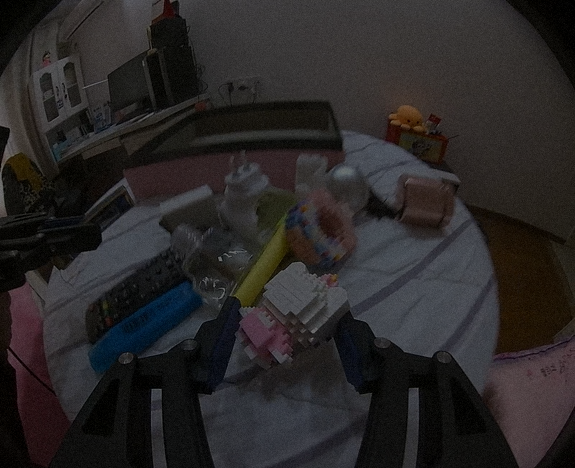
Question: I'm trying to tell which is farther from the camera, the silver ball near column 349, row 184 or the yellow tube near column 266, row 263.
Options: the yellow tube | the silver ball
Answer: the silver ball

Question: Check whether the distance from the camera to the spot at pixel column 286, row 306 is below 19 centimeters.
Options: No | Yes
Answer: Yes

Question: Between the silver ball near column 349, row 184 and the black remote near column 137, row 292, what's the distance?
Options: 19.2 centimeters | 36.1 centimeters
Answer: 19.2 centimeters

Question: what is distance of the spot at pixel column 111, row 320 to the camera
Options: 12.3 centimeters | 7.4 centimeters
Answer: 12.3 centimeters

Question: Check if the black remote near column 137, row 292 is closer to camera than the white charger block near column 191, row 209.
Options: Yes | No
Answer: Yes

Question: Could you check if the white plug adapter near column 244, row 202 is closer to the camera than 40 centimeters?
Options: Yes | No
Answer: Yes

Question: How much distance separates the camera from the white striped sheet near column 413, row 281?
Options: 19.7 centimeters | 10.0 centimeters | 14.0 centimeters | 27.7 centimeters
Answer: 14.0 centimeters

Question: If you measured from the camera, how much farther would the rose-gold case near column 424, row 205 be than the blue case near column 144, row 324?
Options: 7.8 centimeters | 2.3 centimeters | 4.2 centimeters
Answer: 4.2 centimeters

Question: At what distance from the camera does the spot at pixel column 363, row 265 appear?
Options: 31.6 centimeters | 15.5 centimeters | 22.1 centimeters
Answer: 15.5 centimeters

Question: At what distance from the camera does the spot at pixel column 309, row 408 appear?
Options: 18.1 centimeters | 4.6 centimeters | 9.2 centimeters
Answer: 9.2 centimeters

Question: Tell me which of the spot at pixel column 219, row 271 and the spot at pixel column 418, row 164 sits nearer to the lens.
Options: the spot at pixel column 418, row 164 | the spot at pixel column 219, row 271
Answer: the spot at pixel column 219, row 271

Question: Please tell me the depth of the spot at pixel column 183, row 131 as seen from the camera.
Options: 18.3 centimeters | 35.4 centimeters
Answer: 35.4 centimeters

